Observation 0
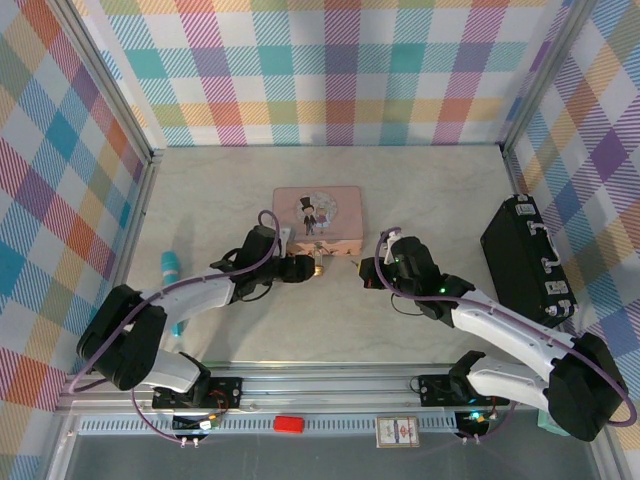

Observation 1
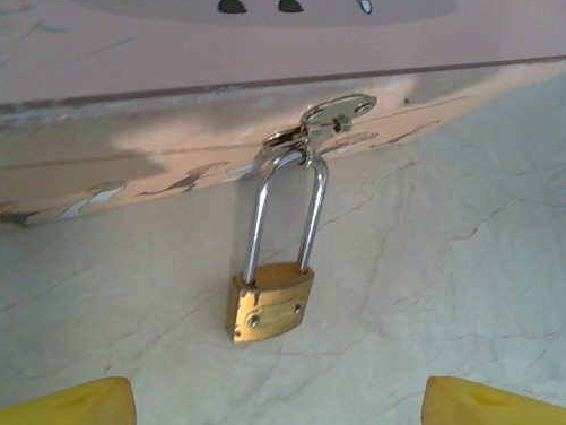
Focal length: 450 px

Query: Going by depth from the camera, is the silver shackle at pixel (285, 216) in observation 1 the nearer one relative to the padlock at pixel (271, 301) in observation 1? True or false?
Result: False
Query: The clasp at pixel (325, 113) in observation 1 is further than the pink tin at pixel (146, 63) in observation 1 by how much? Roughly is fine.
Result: 4 cm farther.
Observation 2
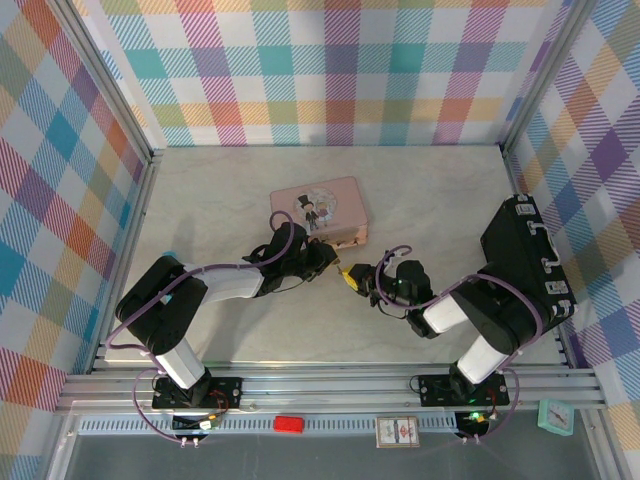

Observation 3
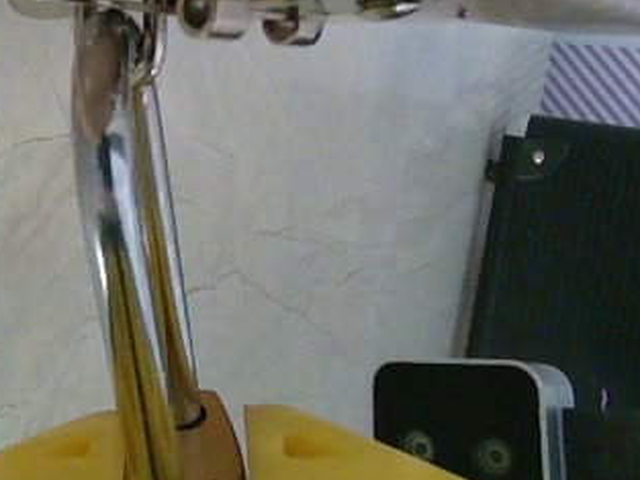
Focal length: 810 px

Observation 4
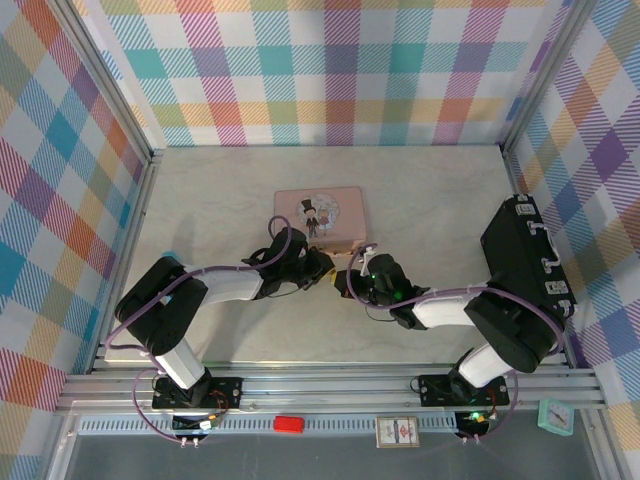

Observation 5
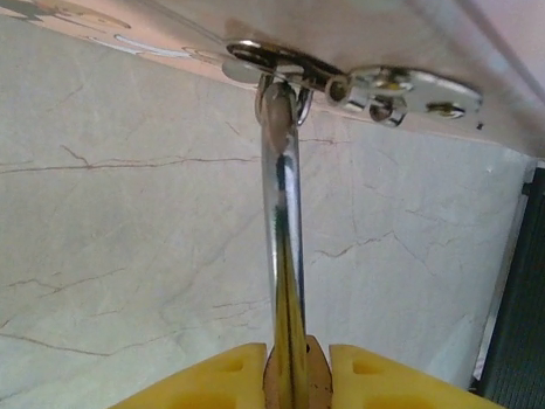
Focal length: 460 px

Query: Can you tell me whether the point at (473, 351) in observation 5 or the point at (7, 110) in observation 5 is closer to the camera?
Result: Pretty sure it's the point at (7, 110) in observation 5.
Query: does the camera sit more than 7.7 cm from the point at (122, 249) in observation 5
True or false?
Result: True
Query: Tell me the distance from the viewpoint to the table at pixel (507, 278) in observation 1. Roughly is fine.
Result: Somewhere near 25 cm.
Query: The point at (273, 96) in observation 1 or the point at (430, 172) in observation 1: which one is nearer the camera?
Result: The point at (273, 96) in observation 1 is in front.
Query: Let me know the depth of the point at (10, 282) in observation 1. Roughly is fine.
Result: Around 13 cm.
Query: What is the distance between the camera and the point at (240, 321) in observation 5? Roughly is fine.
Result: That's 16 cm.
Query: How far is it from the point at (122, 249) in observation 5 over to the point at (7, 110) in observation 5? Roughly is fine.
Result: About 4 cm.
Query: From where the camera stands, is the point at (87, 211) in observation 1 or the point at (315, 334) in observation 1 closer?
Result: Should be the point at (87, 211) in observation 1.
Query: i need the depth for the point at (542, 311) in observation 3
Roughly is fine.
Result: Roughly 48 cm.
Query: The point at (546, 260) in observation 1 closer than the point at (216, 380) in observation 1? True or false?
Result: False
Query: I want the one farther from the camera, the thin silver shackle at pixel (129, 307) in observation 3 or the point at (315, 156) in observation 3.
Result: The point at (315, 156) in observation 3 is further away.
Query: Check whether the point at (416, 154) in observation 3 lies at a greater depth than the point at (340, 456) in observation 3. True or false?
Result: True
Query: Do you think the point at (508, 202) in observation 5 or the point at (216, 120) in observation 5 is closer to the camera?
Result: Closer: the point at (216, 120) in observation 5
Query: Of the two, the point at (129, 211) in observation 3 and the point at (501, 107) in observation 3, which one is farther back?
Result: Probably the point at (501, 107) in observation 3.
